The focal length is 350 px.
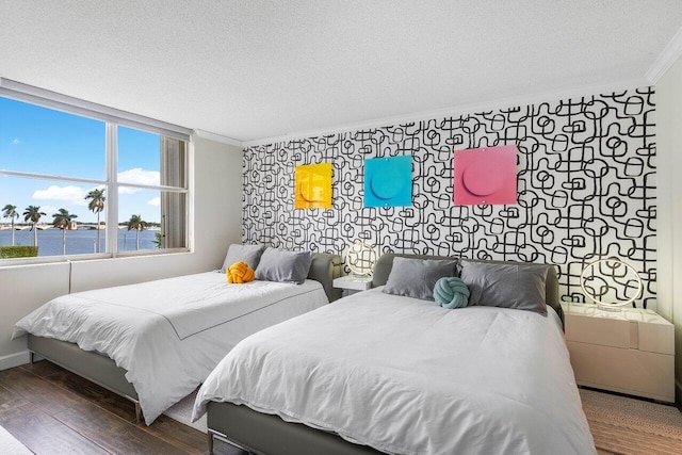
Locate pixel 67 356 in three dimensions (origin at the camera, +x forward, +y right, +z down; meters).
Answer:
(2.63, -2.06, 0.97)

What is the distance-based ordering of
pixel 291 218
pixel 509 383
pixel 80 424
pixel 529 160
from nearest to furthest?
pixel 509 383 → pixel 80 424 → pixel 529 160 → pixel 291 218

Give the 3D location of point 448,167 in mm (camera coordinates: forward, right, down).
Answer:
(3643, 1117, -623)

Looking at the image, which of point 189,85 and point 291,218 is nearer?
point 189,85

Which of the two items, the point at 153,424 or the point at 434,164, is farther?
the point at 434,164

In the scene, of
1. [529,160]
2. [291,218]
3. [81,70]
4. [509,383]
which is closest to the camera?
[509,383]

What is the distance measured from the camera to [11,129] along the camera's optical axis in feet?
10.4

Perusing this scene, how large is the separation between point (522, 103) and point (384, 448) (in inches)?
125

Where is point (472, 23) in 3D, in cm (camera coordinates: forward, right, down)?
(207, 78, -121)

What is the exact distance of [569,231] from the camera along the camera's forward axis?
312cm

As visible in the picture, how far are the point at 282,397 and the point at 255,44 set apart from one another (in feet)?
7.03

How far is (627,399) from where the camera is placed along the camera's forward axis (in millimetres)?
2502

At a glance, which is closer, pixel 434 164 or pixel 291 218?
pixel 434 164

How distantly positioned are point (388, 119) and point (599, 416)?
10.4 ft

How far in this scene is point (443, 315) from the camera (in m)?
2.48

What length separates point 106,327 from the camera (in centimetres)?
243

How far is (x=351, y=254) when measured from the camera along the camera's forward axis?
165 inches

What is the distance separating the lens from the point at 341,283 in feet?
12.6

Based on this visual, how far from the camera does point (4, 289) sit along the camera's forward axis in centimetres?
293

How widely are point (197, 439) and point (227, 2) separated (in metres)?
2.47

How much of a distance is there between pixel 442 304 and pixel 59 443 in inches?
102

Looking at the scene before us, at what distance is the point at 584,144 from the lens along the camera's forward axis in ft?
10.1

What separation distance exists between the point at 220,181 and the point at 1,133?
2.19 meters
